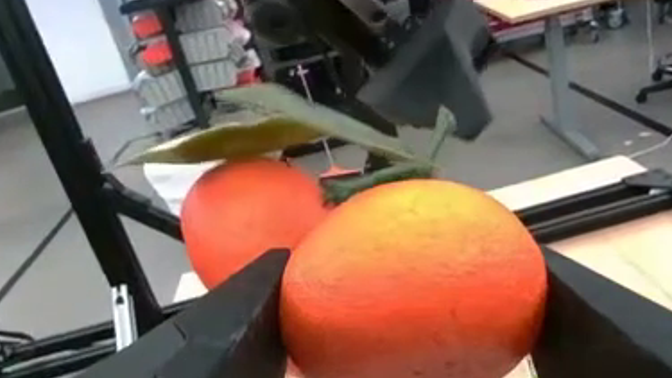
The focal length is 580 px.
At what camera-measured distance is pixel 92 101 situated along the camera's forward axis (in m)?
5.469

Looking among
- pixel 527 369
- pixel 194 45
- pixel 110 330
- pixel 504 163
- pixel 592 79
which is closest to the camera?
pixel 527 369

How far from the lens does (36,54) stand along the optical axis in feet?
2.040

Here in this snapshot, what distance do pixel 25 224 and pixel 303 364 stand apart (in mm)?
4012

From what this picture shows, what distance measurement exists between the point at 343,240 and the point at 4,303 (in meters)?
3.300

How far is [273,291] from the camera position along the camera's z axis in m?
0.088

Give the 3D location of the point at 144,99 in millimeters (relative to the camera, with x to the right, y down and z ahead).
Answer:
(-874, -410, 2651)

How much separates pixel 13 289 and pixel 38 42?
9.248 feet

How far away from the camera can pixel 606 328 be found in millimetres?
75

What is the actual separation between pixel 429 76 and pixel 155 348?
16.7 cm

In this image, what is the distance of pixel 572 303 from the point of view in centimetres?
8.4

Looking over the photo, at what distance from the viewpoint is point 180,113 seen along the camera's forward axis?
2.684 meters

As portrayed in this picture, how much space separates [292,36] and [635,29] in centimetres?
483.2

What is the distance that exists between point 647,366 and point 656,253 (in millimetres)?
711

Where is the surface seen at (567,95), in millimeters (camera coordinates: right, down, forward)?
(1181, -476, 2922)

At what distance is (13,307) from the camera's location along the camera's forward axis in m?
2.858

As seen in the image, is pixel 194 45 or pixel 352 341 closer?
pixel 352 341

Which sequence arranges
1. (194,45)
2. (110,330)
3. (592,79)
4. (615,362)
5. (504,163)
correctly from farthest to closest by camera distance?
(592,79) → (504,163) → (194,45) → (110,330) → (615,362)

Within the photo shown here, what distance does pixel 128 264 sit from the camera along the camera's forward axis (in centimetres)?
72.4

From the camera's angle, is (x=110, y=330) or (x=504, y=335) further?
(x=110, y=330)

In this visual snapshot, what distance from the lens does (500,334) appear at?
0.084 meters

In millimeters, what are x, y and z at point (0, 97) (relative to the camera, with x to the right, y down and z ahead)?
(-3106, -850, 5383)

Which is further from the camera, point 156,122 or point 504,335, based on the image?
point 156,122
